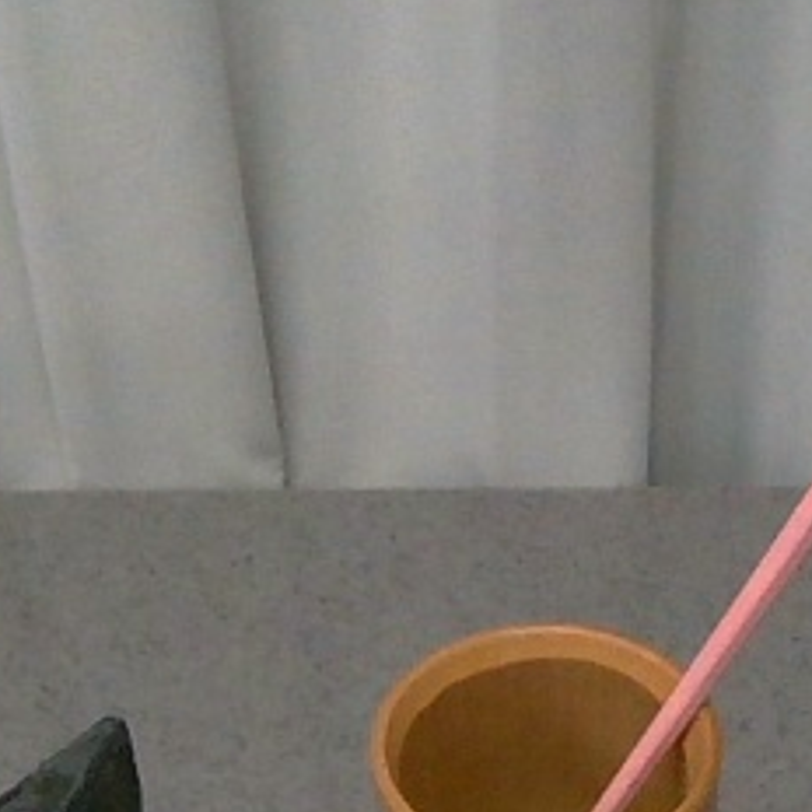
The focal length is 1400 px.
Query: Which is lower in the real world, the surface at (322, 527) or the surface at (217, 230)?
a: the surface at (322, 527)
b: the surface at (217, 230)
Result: a
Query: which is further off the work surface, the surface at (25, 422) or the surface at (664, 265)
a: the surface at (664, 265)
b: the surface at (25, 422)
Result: a
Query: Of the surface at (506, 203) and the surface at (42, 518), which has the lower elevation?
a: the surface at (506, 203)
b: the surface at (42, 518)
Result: b
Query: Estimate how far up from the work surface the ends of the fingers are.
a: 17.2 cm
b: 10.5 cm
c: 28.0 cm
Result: c
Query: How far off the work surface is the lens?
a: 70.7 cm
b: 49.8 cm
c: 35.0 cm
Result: c
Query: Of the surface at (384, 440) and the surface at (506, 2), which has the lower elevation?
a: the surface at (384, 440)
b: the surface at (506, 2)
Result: a
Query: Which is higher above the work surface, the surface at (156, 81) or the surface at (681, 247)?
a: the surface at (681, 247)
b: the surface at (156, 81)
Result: b
